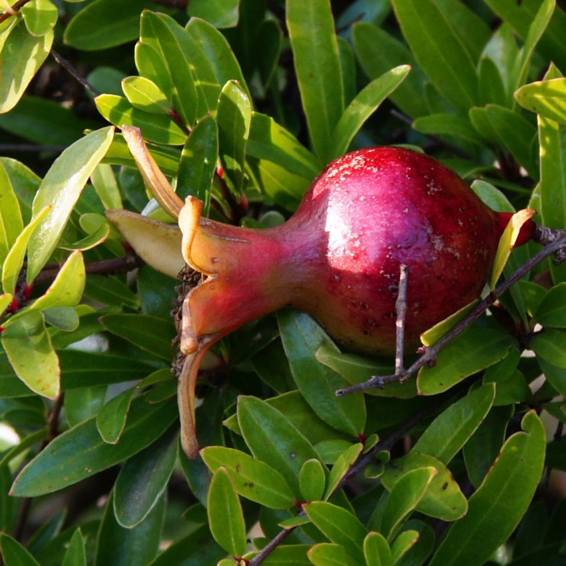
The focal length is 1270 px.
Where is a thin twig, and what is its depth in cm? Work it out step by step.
Location: (400, 322)
Opposite edges: (399, 379), (403, 264)
Size in pixels = sqrt((403 - 399)**2 + (379 - 264)**2) = 115 px
True size ~ 2.6 cm
Distance from the camera = focal length * true size / size in pixels = 1270 * 2.6 / 115 = 28.7 cm
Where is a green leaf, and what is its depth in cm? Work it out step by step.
Location: (92, 450)
Opposite edges: (12, 489), (174, 409)
Size in pixels = sqrt((174 - 12)**2 + (489 - 409)**2) = 181 px
True size ~ 4.7 cm
Distance from the camera = focal length * true size / size in pixels = 1270 * 4.7 / 181 = 33.0 cm
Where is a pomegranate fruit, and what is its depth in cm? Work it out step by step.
Location: (341, 258)
Opposite edges: (184, 307), (531, 221)
Size in pixels = sqrt((531 - 184)**2 + (307 - 221)**2) = 357 px
True size ~ 8.4 cm
Distance from the camera = focal length * true size / size in pixels = 1270 * 8.4 / 357 = 29.9 cm
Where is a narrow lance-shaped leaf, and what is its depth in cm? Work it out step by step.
Location: (64, 194)
Opposite edges: (28, 281), (102, 128)
Size in pixels = sqrt((102 - 28)**2 + (281 - 128)**2) = 170 px
True size ~ 4.0 cm
Distance from the camera = focal length * true size / size in pixels = 1270 * 4.0 / 170 = 29.9 cm
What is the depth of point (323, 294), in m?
0.306
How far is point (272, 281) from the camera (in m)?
0.307
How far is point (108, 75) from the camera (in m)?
0.414
